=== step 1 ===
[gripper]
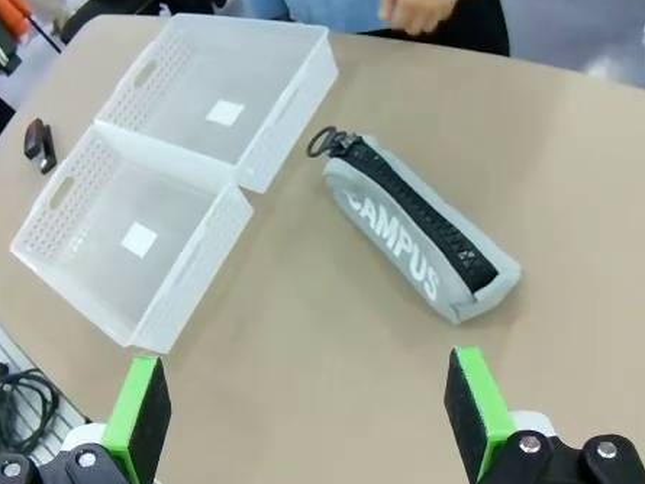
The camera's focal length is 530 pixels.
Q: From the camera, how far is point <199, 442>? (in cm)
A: 50.2 cm.
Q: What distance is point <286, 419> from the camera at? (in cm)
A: 48.3 cm.
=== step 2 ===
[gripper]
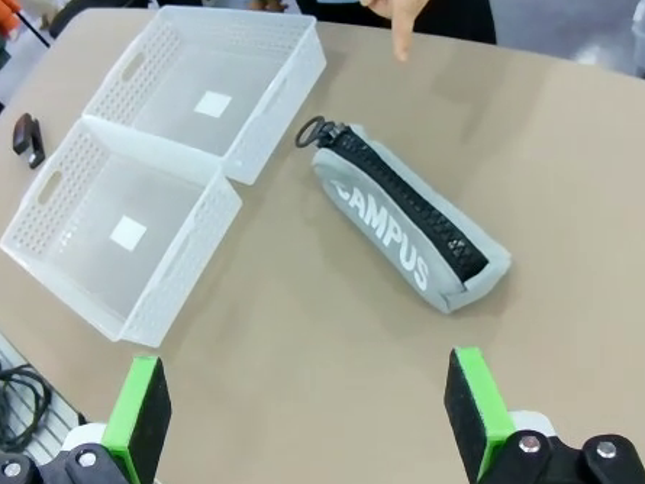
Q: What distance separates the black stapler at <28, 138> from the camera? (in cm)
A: 76.9 cm.
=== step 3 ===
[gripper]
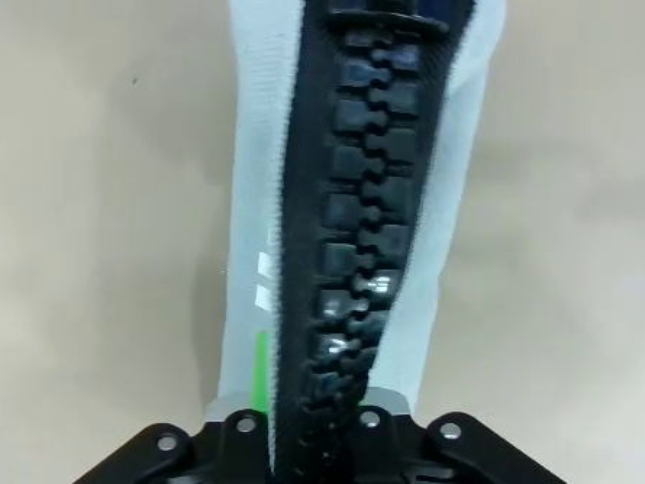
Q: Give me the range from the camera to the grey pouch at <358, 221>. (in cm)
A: 8.4 cm.
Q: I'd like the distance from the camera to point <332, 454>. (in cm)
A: 9.5 cm.
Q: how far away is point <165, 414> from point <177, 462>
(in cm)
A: 12.7 cm.
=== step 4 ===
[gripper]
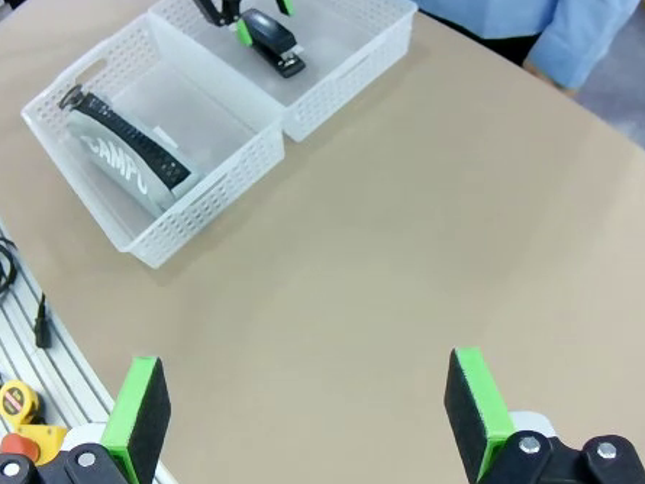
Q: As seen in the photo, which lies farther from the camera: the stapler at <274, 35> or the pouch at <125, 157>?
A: The stapler.
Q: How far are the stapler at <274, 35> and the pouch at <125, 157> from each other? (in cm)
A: 24.9 cm.
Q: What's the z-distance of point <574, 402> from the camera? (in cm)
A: 43.3 cm.
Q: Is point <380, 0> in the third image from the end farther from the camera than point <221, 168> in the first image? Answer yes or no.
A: No.
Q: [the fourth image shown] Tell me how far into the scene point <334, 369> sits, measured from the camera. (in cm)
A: 47.9 cm.
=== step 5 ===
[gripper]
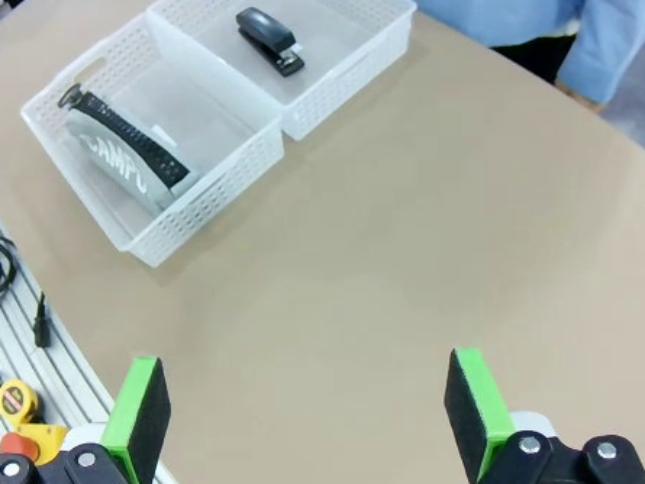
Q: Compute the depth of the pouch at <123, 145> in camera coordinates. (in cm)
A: 50.9 cm.
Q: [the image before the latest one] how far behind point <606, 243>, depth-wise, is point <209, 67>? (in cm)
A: 10.1 cm.
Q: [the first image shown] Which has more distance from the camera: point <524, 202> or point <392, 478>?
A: Point <524, 202>.
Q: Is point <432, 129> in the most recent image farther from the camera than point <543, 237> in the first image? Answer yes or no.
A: Yes.
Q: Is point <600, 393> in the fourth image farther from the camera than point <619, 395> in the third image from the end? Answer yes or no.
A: Yes.
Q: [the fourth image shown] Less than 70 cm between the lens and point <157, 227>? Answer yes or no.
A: Yes.
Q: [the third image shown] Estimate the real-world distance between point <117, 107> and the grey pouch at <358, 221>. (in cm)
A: 12.4 cm.
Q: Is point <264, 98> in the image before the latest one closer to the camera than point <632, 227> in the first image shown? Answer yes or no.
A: No.
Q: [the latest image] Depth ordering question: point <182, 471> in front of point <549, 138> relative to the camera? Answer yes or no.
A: Yes.
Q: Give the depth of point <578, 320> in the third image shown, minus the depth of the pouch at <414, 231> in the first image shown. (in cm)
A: -23.5 cm.
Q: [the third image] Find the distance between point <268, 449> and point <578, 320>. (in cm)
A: 15.6 cm.
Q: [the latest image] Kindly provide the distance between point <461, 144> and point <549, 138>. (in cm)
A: 10.3 cm.
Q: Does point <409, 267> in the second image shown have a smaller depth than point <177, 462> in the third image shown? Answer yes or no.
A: No.
